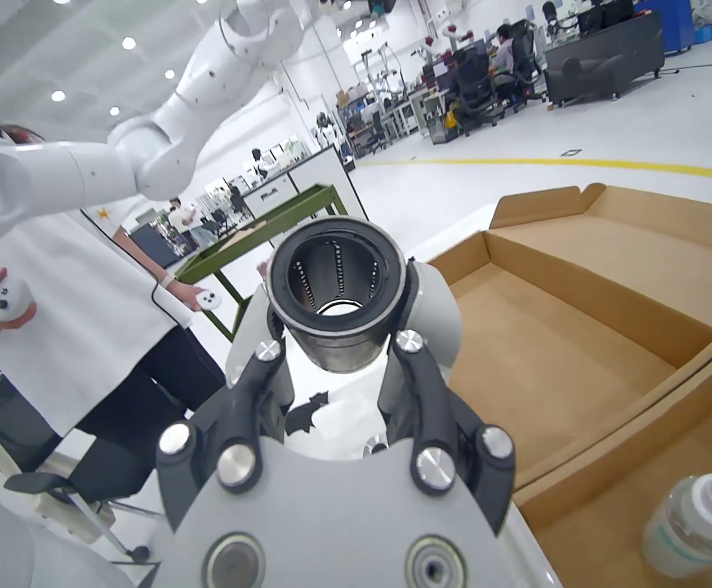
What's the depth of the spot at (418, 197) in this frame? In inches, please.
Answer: 105.4 inches
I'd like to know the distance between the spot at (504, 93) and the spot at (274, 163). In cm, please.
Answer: 411.0 centimeters
